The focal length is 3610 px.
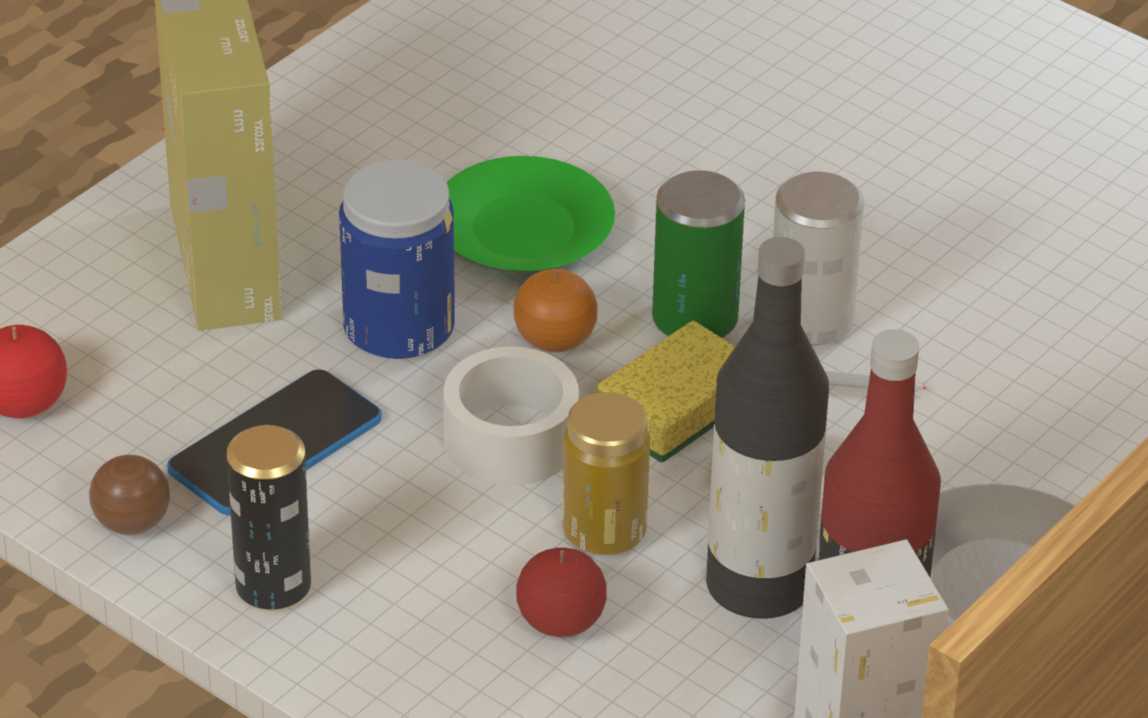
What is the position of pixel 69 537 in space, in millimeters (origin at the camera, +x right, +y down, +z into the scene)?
(-360, 127, 2574)

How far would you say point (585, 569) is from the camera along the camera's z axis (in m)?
2.479

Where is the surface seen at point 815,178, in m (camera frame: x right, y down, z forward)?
(0.181, -0.135, 2.700)

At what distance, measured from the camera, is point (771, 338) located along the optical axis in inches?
93.79

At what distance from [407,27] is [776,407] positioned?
30.21 inches

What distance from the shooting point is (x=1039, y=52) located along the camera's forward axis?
302.8cm

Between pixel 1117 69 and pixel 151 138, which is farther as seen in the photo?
pixel 151 138

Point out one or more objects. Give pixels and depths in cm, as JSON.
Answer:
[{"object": "jar", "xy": [397, 259], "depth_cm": 265.2}]

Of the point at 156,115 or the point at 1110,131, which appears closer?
the point at 1110,131

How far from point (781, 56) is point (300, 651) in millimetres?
783

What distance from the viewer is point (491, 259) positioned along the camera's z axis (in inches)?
109.92

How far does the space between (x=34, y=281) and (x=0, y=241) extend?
1450 millimetres

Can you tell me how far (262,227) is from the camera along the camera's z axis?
2.692 m

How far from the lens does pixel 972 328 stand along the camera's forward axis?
2.760 m

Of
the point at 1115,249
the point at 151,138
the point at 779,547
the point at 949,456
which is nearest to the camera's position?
the point at 779,547

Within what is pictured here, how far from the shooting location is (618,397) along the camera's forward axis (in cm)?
252.9

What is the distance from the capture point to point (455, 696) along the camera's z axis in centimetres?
246.3

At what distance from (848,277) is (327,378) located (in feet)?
1.302
